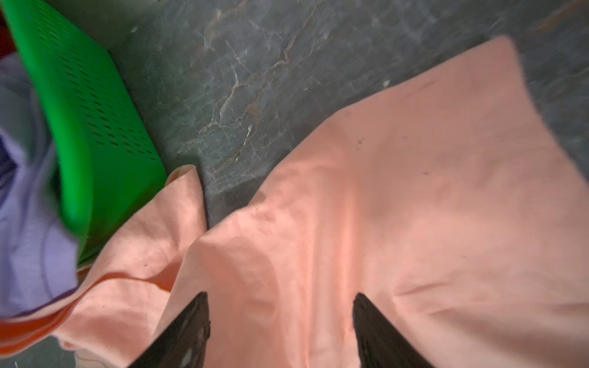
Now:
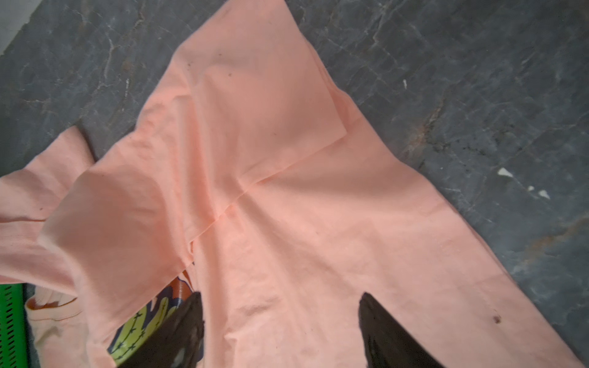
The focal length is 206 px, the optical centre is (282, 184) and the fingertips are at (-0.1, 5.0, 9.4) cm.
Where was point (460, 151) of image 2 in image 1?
out of view
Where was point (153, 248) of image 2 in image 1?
[271, 365]
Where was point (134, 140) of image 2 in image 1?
[258, 211]
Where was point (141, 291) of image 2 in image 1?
out of view
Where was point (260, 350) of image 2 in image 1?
out of view
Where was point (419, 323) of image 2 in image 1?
out of view
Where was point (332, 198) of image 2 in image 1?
out of view
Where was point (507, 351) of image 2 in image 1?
out of view
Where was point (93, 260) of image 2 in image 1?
out of view
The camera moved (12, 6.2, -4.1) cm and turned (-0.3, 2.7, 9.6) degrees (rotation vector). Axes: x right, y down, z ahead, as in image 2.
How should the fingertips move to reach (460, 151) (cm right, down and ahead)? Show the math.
In image 1: out of view, so can't triangulate
Depth ≈ 14.3 cm
Right of the camera ≈ 12.4 cm
Down from the camera ≈ -2.1 cm
From the fingertips = (right, down, depth) - fingertips = (12.4, -2.1, 14.3) - (-0.1, 5.0, 9.4) = (12.5, -7.1, 4.9) cm
Is that point where the fingertips would close? no
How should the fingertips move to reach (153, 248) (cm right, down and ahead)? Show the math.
In image 1: (271, 365)
Lens distortion: small
With the camera's turn undone = (271, 365) rotated by (0.3, -2.7, -9.6) degrees = (292, 363)
Shift in x = 292 - 153 = 139 px
Pixels from centre = 292 - 282 = 10 px
Depth = (focal length × move right - pixels from centre × move ahead) / shift = (206 × 12 - 10 × (-4.1)) / 139 = (2472 - (-41)) / 139 = 2513 / 139 = 18.1 cm
Right of the camera ≈ -11.4 cm
Down from the camera ≈ 5.3 cm
From the fingertips = (right, down, depth) - fingertips = (-11.4, 5.3, 18.1) - (-0.1, 5.0, 9.4) = (-11.3, 0.3, 8.7) cm
Is that point where the fingertips would close? no
